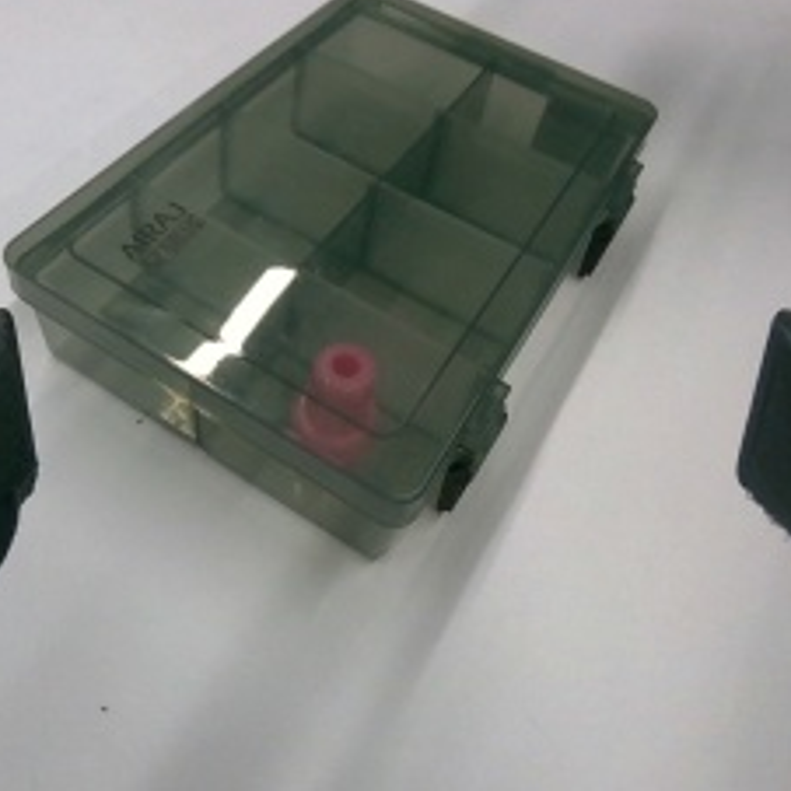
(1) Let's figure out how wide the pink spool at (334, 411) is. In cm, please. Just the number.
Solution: 1.9
